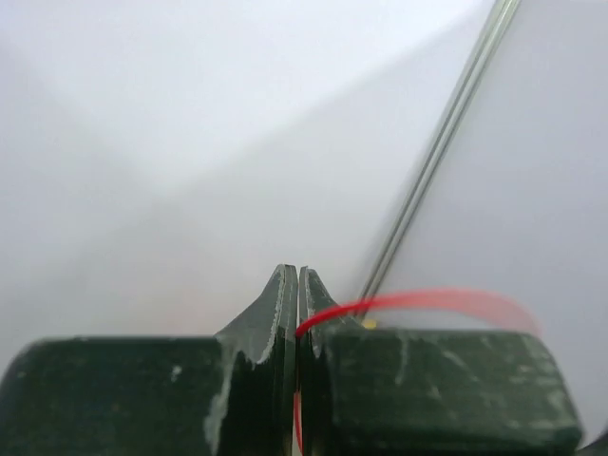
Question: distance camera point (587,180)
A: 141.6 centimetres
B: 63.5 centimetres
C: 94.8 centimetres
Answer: B

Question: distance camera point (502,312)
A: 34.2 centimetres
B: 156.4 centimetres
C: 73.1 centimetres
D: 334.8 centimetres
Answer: C

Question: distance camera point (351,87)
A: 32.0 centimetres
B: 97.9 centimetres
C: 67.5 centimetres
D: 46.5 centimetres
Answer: C

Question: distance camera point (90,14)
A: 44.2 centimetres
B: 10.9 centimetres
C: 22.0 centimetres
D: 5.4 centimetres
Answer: A

